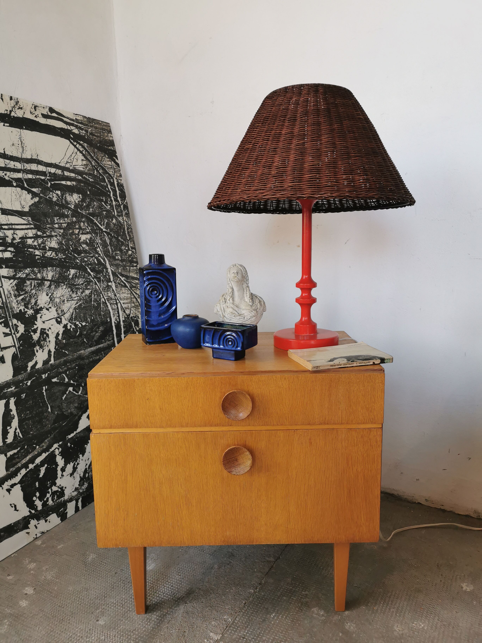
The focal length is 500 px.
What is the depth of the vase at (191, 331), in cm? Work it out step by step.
Edge pixels: (172, 322), (208, 322)
Real size ≈ 8.2 cm
Size in pixels = 208 - 172 = 36 px
Depth = focal length · real size / size in pixels = 500 · 8.2 / 36 = 113.9 cm
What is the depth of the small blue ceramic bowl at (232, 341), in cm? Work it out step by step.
Edge pixels: (200, 338), (257, 343)
Real size ≈ 11.5 cm
Size in pixels = √((257 - 200)² + (343 - 338)²) = 57 px
Depth = focal length · real size / size in pixels = 500 · 11.5 / 57 = 100.9 cm
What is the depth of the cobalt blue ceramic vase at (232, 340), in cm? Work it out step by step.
Edge pixels: (200, 337), (257, 343)
Real size ≈ 11.6 cm
Size in pixels = √((257 - 200)² + (343 - 337)²) = 57 px
Depth = focal length · real size / size in pixels = 500 · 11.6 / 57 = 101.8 cm
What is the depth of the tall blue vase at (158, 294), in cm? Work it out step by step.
Edge pixels: (156, 254), (160, 343)
Real size ≈ 20.9 cm
Size in pixels = √((160 - 156)² + (343 - 254)²) = 89 px
Depth = focal length · real size / size in pixels = 500 · 20.9 / 89 = 117.4 cm
